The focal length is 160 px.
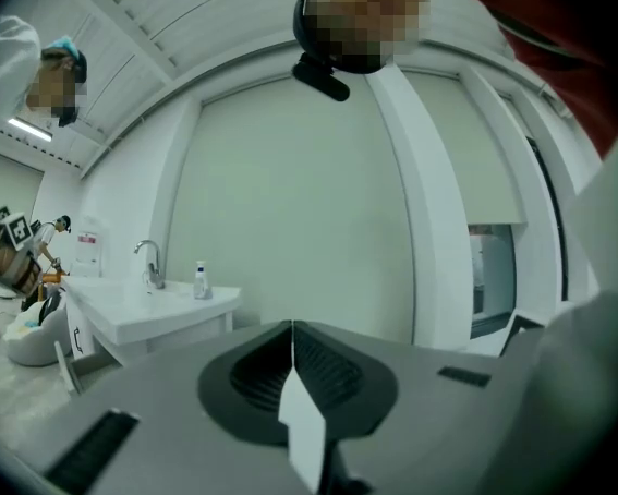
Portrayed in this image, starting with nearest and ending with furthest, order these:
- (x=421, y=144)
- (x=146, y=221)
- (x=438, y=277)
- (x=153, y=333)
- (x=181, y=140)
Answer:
1. (x=153, y=333)
2. (x=438, y=277)
3. (x=421, y=144)
4. (x=146, y=221)
5. (x=181, y=140)

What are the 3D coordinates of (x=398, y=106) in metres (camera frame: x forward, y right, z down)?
(0.732, 0.552, -0.832)

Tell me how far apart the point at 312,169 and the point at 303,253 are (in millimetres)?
496

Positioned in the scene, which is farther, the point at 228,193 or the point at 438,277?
the point at 228,193

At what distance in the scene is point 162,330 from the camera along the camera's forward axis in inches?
11.14

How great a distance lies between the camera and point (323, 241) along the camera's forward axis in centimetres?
84.2

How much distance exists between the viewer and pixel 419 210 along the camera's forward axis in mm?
698

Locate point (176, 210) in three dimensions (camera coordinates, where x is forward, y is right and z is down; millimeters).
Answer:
(1021, -1020, -276)

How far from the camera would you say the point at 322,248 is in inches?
32.96

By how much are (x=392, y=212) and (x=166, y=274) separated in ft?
5.07

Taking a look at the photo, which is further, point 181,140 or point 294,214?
point 181,140

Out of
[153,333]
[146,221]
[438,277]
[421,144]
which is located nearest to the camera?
[153,333]

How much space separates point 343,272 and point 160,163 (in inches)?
61.37

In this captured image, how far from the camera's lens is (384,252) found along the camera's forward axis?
794 millimetres

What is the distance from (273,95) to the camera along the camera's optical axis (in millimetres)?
1070

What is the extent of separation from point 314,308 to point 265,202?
646 millimetres

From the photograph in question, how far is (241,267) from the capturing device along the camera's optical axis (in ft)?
2.89

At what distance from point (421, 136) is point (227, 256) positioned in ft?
4.21

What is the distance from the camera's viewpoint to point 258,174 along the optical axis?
953 mm

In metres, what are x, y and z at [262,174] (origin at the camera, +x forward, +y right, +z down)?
(0.950, -0.291, -0.457)

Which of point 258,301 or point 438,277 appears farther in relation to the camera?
point 258,301

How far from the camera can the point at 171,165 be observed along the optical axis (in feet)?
3.20

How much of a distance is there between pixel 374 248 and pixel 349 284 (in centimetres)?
21.9
